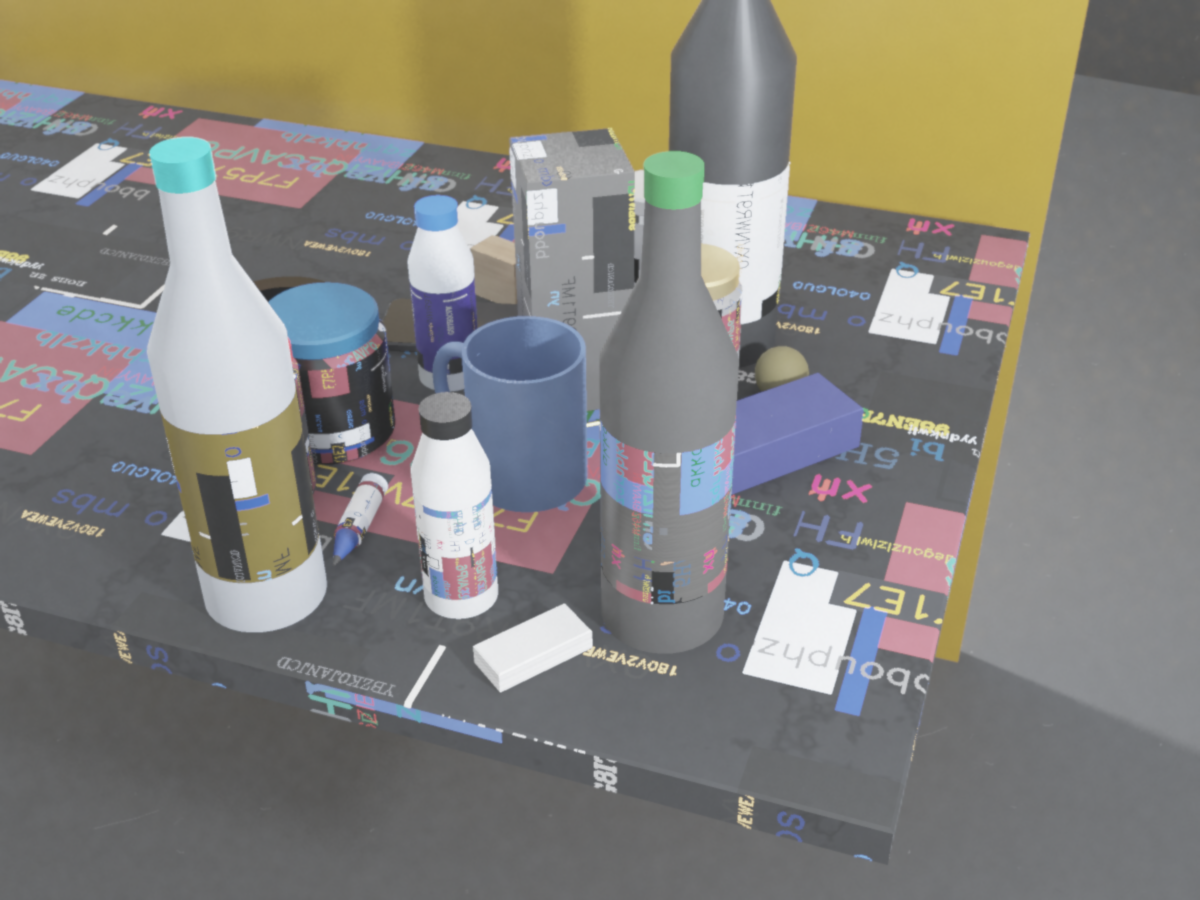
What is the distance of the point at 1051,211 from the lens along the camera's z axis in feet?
8.518

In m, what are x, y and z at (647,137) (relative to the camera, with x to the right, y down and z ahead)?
(0.047, -0.310, 1.440)

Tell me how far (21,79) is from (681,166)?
3.968 feet

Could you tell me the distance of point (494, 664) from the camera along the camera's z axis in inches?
33.20

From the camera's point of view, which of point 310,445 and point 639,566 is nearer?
point 639,566

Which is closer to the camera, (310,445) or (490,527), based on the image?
(490,527)

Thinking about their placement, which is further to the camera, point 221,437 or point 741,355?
point 741,355

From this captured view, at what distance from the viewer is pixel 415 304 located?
1.060 metres

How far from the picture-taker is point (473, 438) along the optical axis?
2.758 feet

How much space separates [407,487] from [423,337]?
0.130 metres

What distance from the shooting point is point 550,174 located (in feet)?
3.153

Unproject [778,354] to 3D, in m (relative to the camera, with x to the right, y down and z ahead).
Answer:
(0.130, -0.070, 1.060)

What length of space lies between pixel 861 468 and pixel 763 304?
157 mm

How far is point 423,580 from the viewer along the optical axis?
89.7cm

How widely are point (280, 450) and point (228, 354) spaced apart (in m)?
0.072

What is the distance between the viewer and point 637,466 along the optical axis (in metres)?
0.791

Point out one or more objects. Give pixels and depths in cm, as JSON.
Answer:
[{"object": "ball", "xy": [780, 368], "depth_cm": 105.6}, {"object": "bottle", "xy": [230, 413], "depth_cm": 79.2}]

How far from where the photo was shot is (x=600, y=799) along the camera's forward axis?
60.66 inches
